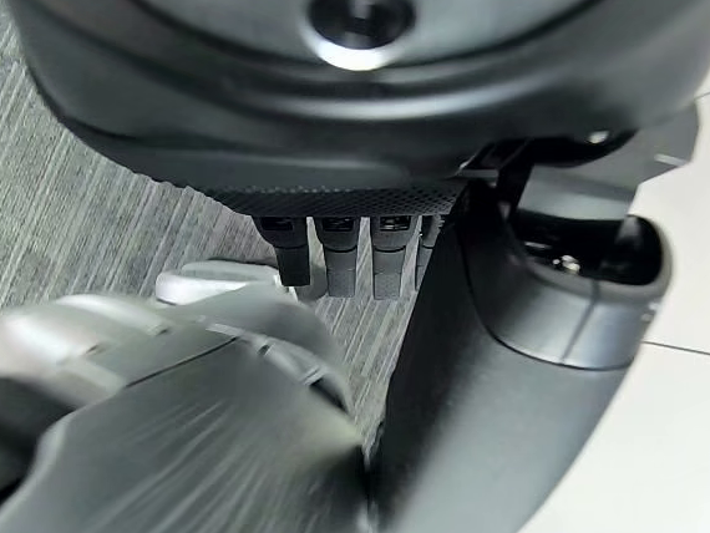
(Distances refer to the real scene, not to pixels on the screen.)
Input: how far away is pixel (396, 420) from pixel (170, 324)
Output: approximately 3.9 in
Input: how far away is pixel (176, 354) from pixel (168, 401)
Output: approximately 0.9 in
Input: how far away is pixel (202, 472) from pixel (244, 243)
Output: approximately 19.3 in
